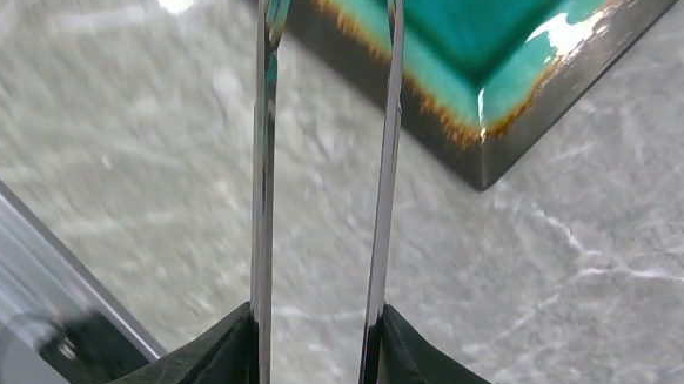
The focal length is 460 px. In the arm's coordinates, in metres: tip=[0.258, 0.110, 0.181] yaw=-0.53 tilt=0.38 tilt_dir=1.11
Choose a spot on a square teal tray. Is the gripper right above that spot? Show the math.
Square teal tray: pixel (505, 51)
Going straight down, the gripper lands at: (335, 157)
Error right in the image ≈ 0.096 m
Error up in the image ≈ 0.064 m
Image right, in the arm's axes = (cos(yaw), sin(yaw)) = (cos(-0.53), sin(-0.53)) = (0.863, -0.506)
Image up, in the arm's axes = (-sin(yaw), cos(yaw)) = (0.506, 0.863)
Move = error right × image right + error up × image up = 0.096 × (0.863, -0.506) + 0.064 × (0.506, 0.863) = (0.115, 0.007) m
Target = tip + move = (0.258, 0.110) + (0.115, 0.007) = (0.373, 0.117) m
Distance to move = √(0.115² + 0.007²) = 0.115 m
Lined up (within 0.02 m)? 0.115 ≥ 0.02, so no
